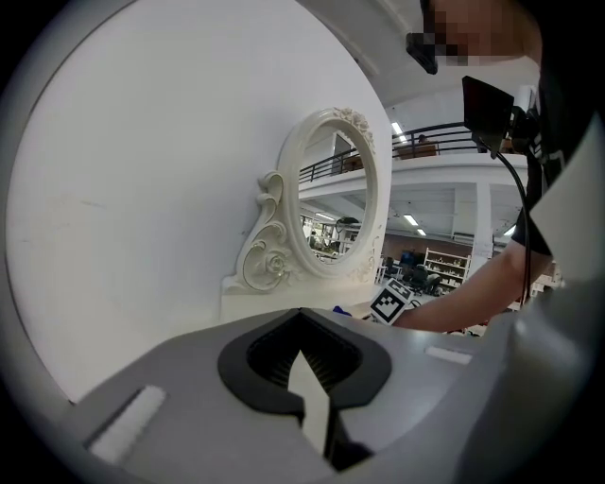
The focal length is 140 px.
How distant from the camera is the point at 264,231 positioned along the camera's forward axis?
1.143 feet

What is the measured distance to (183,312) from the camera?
0.285 meters

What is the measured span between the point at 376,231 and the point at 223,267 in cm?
67.6

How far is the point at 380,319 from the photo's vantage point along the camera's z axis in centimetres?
24.7

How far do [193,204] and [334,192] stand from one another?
361.3cm

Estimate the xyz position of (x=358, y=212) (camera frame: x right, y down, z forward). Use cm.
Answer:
(174.0, -81.5, 395.4)

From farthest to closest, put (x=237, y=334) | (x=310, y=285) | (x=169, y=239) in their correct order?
1. (x=310, y=285)
2. (x=169, y=239)
3. (x=237, y=334)

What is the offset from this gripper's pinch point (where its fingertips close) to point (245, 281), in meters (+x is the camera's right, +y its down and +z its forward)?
(-0.140, 0.048, 0.223)

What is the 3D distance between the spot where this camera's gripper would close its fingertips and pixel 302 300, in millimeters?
377

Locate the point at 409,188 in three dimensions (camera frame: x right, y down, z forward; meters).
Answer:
(2.179, -1.016, 2.318)

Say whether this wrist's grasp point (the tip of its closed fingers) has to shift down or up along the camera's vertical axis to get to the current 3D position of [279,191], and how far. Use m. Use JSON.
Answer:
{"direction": "up", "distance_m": 0.177}

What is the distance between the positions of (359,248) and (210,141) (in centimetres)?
66.4

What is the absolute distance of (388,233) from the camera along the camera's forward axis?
18.109ft

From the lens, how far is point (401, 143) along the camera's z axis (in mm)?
2388

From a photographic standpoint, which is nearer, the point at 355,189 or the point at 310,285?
the point at 310,285

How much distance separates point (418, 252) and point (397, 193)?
3526mm

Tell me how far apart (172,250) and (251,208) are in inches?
8.69

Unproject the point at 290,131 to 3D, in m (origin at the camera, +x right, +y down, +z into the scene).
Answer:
(-0.026, -0.336, 0.382)

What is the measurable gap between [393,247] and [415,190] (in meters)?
3.634

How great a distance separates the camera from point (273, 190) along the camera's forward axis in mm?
350

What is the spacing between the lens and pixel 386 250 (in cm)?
554.9

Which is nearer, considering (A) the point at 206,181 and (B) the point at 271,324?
(B) the point at 271,324

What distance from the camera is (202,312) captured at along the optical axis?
314mm

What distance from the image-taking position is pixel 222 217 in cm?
32.4

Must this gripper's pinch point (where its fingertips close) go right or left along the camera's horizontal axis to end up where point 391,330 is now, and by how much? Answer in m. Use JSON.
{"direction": "right", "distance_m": 0.046}

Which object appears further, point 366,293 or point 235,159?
point 366,293

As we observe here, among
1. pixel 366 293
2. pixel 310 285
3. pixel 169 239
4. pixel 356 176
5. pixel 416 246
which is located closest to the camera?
pixel 169 239
